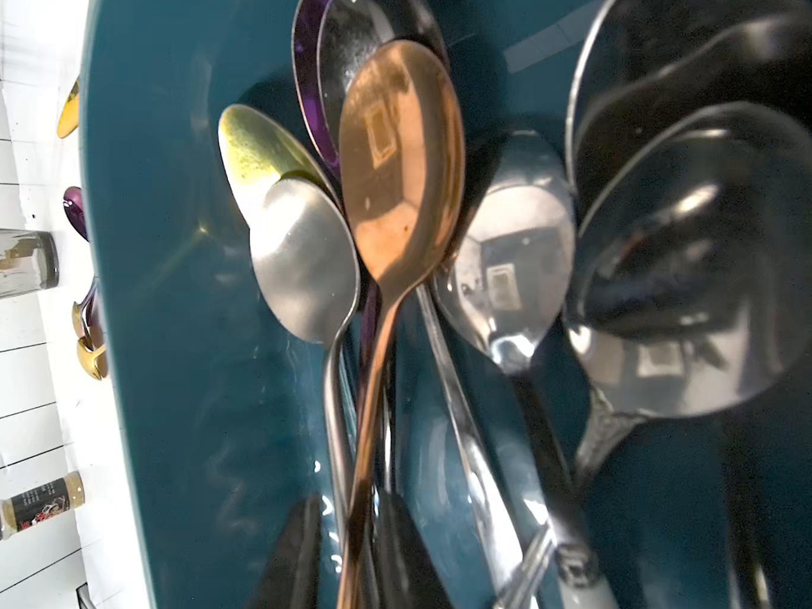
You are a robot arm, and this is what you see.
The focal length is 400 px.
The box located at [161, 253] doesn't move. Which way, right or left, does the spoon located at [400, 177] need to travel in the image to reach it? left
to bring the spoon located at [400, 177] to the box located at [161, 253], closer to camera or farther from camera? farther
